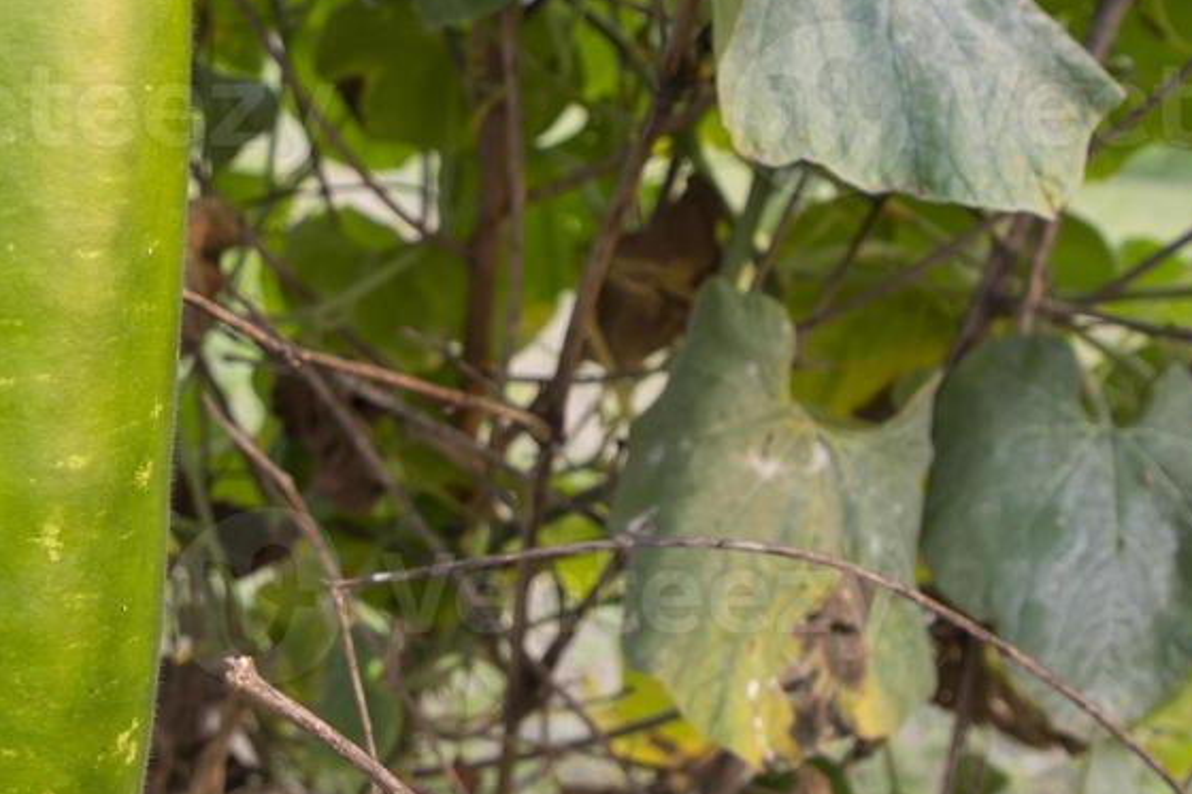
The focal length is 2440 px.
Operator: How long is it, the green leaf near column 780, row 494? (Unit: millimeters)
Robot: ~163 mm
Operator: Work out how far the green leaf near column 780, row 494 is from the camera's viewpoint. (Unit: millimeters)
Robot: ~836 mm
Operator: Width of the green leaf near column 780, row 494 greater than 70 mm? Yes or no?
Robot: yes
